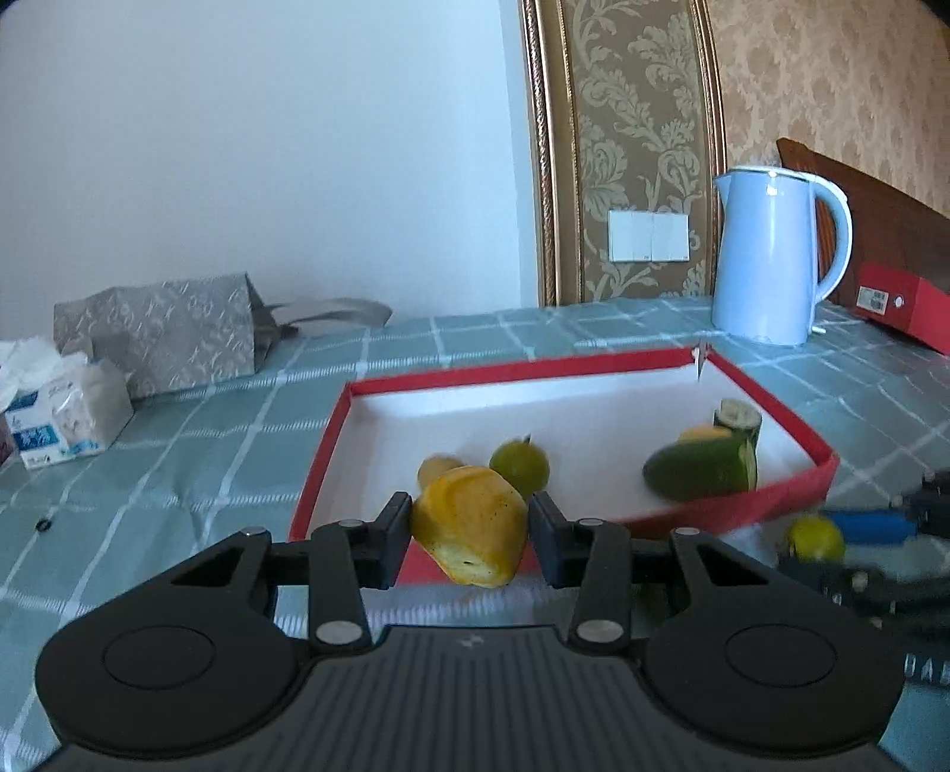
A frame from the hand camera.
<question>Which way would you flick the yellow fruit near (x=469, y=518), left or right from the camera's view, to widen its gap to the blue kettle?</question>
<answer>Left.</answer>
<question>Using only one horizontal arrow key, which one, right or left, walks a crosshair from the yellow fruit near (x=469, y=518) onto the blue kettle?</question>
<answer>Right.</answer>
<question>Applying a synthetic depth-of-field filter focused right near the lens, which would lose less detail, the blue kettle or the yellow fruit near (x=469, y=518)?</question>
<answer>The yellow fruit.</answer>
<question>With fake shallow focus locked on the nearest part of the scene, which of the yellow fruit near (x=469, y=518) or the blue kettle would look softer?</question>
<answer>The blue kettle.</answer>
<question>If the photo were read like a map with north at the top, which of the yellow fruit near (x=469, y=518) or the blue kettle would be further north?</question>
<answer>The blue kettle.</answer>
